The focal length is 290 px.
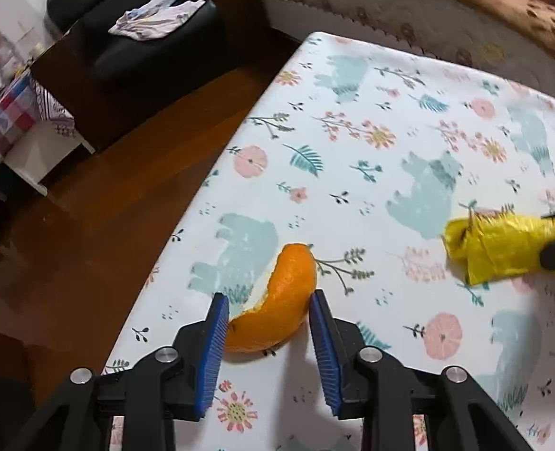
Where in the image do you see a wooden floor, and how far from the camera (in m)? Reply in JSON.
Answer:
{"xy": [77, 206], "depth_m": 0.992}

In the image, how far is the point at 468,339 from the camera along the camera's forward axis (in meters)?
0.105

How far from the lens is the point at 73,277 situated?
819 mm

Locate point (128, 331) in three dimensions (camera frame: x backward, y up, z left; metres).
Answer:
(-0.132, -0.056, 0.078)

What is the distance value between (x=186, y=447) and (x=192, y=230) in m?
0.116

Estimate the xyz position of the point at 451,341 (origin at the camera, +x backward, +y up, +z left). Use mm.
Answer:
(-107, -52, -79)

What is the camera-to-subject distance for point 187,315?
5.39 inches

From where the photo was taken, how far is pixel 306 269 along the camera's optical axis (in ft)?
0.387

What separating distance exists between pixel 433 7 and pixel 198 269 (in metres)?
0.620

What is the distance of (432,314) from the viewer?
115 millimetres

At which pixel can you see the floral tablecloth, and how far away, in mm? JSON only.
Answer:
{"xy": [410, 140], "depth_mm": 162}

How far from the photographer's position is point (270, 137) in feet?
0.590

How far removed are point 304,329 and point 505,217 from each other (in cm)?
11.0

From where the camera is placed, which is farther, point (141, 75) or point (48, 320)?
point (141, 75)

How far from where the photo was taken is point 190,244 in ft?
0.502

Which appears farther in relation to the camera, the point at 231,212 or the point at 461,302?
the point at 231,212

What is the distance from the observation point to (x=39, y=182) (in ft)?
3.557

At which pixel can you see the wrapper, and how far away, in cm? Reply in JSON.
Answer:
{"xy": [501, 247], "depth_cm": 10.6}

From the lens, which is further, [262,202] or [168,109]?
[168,109]

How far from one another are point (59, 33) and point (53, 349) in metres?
1.484

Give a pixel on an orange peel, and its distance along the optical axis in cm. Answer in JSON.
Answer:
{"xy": [274, 301], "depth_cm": 11.0}
